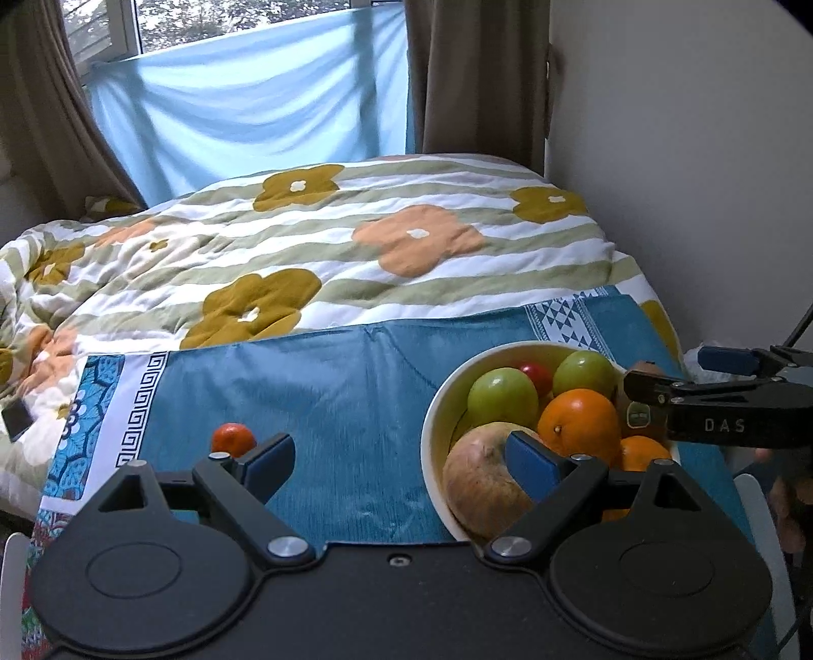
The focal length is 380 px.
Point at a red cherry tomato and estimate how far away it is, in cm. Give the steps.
Position in the image: (537, 369)
Edges: (527, 362), (550, 391)
Span in pixels = √((550 − 527)² + (391 − 362)²) = 37 px
True span ≈ 3.0 cm
Depth = focal length × true span ÷ span in pixels = 380 × 3.0 ÷ 37 = 30.8 cm
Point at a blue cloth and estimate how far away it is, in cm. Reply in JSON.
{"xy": [298, 92], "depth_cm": 116.6}
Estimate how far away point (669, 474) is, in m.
0.078
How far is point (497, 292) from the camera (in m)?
0.695
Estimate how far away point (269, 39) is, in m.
0.975
